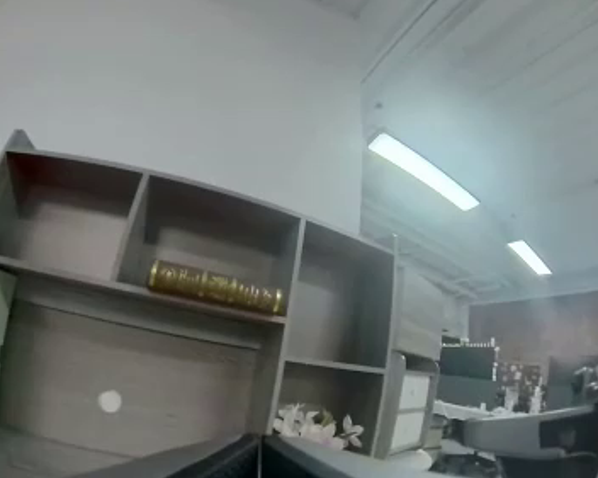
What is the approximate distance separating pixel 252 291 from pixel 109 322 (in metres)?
0.307

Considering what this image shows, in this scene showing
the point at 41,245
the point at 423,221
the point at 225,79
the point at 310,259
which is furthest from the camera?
the point at 423,221

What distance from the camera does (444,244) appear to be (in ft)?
11.538

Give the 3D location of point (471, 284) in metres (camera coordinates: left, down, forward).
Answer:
(-3.219, 0.679, 4.414)

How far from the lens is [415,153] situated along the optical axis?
188.5cm

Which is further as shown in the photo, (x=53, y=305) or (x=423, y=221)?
(x=423, y=221)

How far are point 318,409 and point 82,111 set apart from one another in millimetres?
993

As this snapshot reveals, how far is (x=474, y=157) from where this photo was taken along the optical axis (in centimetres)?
225.3

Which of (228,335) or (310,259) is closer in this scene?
(228,335)

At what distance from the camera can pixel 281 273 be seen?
1.753 feet

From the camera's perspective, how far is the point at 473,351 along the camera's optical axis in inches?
74.46

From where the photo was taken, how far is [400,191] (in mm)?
2797

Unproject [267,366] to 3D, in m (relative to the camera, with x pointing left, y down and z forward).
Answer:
(0.056, 0.241, 0.444)

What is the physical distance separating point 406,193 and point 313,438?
281.0 cm

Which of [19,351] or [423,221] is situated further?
[423,221]

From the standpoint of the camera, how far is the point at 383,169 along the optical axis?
2.557 metres

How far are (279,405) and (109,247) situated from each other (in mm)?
520

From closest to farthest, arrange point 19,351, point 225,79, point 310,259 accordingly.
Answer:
1. point 19,351
2. point 310,259
3. point 225,79

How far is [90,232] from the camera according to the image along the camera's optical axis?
45.1 cm

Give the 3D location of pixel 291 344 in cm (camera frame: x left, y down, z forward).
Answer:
(1.3, 24.3, 56.4)

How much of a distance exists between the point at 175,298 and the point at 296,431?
324 millimetres

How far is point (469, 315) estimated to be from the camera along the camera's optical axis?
469.1cm

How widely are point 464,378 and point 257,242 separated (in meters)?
2.201
